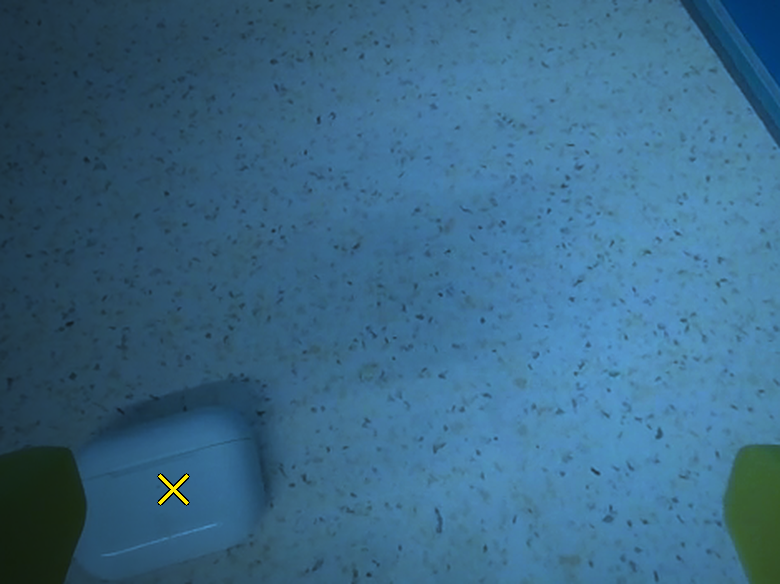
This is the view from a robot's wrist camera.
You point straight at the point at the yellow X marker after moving 6.9 centimetres to the left and 8.5 centimetres down.
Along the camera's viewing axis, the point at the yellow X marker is 19.9 centimetres out.
